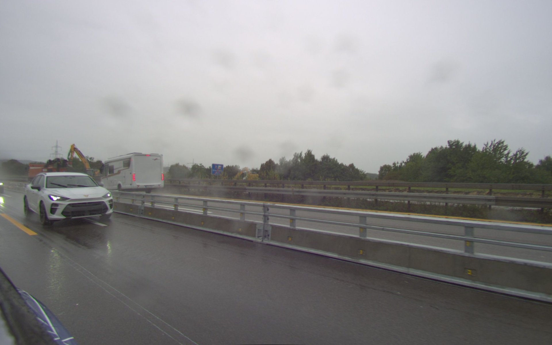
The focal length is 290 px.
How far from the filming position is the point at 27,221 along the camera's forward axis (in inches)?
370

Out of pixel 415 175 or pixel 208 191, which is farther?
pixel 415 175

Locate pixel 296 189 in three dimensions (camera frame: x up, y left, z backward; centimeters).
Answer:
(-90, -127, -1487)

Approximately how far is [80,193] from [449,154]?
182 feet

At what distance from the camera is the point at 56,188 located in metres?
9.87

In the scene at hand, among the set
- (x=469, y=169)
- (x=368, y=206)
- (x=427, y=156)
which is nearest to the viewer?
(x=368, y=206)

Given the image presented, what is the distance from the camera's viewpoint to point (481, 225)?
25.9 ft

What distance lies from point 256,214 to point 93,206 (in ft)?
19.3

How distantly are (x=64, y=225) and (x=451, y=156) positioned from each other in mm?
54520

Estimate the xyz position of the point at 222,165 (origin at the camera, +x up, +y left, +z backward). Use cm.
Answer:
(118, 926, -5388)

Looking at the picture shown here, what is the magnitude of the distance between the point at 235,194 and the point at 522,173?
43.8m

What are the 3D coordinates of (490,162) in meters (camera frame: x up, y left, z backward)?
(1.39, -33.93, -44.48)

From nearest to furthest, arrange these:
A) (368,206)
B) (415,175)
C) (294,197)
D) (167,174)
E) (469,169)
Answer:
(368,206) → (294,197) → (167,174) → (469,169) → (415,175)

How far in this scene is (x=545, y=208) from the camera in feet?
31.4

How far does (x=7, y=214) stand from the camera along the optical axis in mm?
11243

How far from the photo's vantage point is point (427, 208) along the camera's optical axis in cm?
1111

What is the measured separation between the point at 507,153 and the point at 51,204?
177 ft

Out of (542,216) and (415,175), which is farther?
(415,175)

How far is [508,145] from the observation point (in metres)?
43.9

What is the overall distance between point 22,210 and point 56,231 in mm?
2733

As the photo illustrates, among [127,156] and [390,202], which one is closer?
[390,202]

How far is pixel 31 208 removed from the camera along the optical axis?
9.64m

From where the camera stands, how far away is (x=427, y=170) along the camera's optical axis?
193 ft
